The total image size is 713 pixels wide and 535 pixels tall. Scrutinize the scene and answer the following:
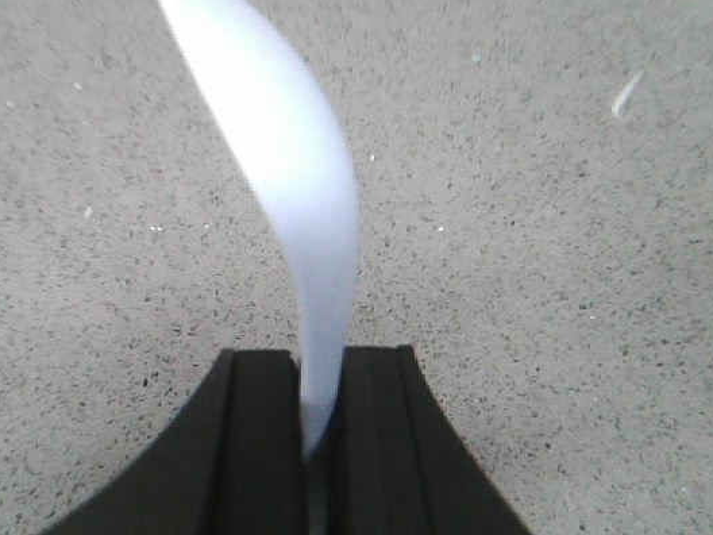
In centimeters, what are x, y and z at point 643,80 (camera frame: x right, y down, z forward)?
(15.4, -10.1, 36.6)

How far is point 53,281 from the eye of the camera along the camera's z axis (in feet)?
1.00

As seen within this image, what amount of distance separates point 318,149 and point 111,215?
25.1cm

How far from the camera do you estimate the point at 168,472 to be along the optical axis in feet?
0.26

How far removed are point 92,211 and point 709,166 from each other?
1.015 ft

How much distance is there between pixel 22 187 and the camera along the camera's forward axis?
0.32 m

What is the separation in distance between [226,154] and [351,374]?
0.25 meters

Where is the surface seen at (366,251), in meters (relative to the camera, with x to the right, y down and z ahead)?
(0.005, -0.007, 0.322)

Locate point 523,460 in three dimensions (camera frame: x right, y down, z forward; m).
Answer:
(0.070, 0.081, 0.295)

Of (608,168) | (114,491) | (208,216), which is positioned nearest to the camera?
(114,491)

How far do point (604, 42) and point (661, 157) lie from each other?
0.243 ft

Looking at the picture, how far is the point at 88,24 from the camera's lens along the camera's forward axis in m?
0.35

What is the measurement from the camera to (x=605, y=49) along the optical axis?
372 millimetres

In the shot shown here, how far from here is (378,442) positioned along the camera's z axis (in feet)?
0.30

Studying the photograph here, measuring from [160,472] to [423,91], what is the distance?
307 mm

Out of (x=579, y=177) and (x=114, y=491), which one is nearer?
(x=114, y=491)

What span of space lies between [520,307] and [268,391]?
234 mm

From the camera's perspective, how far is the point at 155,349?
0.30 m

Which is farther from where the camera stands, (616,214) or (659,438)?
(616,214)

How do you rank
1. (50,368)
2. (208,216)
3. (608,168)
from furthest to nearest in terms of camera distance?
(608,168)
(208,216)
(50,368)

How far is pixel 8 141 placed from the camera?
0.33 m

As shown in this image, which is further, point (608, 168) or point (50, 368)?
point (608, 168)

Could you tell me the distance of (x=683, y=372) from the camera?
31.3cm
